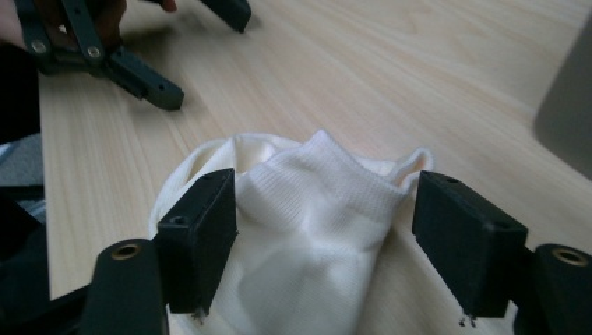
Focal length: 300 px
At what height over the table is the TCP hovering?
The drop is 2.3 cm.

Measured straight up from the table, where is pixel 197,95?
It's 0.0 cm up.

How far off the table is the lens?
It's 12.0 cm up.

